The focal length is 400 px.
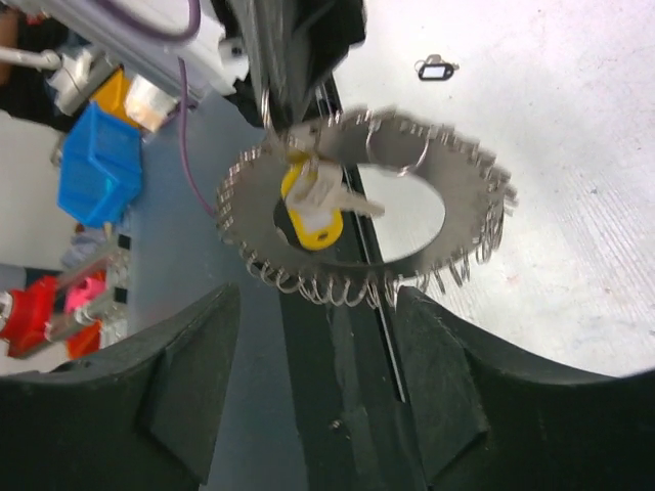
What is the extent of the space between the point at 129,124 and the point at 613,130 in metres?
0.946

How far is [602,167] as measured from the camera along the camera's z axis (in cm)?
37.4

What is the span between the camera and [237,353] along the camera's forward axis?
1.860 ft

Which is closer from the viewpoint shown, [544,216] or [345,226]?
[544,216]

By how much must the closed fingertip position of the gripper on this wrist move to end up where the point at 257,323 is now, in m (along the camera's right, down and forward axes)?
(-0.092, 0.093, 0.415)

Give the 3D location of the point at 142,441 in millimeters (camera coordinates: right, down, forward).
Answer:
(-33, 35, 71)

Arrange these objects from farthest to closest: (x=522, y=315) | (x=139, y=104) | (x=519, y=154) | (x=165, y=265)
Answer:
1. (x=139, y=104)
2. (x=165, y=265)
3. (x=519, y=154)
4. (x=522, y=315)

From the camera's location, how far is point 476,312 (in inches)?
15.72

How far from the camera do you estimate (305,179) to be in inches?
5.84

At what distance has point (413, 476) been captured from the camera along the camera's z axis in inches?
15.18

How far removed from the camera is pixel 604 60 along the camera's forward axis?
404 millimetres

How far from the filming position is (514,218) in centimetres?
40.7

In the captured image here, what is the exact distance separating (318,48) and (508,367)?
16.7 centimetres

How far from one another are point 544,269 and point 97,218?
86.8 cm

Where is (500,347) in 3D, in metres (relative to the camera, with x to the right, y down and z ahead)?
(0.038, 0.023, 0.088)

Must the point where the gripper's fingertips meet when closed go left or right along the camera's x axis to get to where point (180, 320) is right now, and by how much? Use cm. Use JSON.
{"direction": "left", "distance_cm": 3.5}

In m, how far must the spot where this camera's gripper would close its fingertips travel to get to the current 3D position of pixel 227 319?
0.034

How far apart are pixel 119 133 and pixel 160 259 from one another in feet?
1.145

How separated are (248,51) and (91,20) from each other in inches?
28.02

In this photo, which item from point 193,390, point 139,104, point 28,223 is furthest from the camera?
point 28,223

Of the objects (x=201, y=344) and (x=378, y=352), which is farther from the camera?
(x=378, y=352)

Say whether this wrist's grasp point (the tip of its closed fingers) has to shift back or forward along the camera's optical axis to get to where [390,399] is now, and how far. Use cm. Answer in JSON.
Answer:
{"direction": "forward", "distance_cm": 27.3}

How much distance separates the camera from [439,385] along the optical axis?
0.098m

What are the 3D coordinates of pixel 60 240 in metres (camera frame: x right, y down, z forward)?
(-1.480, -0.018, 2.233)

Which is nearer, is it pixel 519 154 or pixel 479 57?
pixel 519 154

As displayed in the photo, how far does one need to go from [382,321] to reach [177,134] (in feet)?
2.141

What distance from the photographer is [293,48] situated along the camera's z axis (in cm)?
14.8
